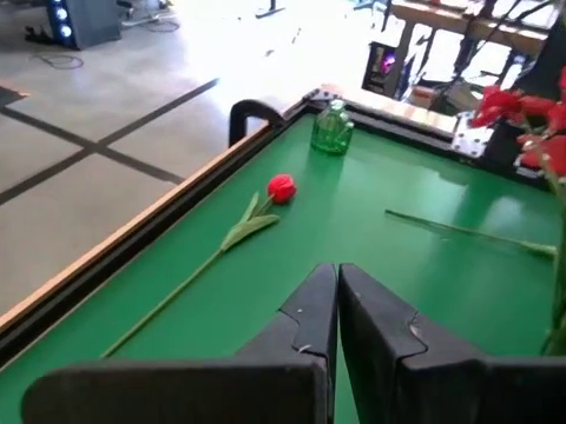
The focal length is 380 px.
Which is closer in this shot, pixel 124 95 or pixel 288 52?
pixel 124 95

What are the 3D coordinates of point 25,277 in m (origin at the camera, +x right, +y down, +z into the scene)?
(-0.931, 0.237, 1.413)

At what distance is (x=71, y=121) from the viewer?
7.434 ft

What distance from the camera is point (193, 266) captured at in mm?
430

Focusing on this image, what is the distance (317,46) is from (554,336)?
3985 mm

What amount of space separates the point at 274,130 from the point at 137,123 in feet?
6.27

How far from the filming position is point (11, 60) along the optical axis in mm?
2817

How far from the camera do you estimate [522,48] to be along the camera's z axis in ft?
5.17

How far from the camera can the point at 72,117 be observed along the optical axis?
90.60 inches

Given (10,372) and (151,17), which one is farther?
(151,17)

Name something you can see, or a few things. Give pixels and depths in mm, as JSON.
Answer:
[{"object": "small green vase", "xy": [333, 127], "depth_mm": 619}]

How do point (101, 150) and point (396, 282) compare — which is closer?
point (396, 282)

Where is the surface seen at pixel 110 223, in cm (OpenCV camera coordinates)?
(-73.4, 4.8, 165.9)

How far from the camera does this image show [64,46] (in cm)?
311.5

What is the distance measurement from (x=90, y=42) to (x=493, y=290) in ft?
11.71

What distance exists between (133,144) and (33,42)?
5.867 feet

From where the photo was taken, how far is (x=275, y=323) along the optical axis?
0.07 metres

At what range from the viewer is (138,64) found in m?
3.00
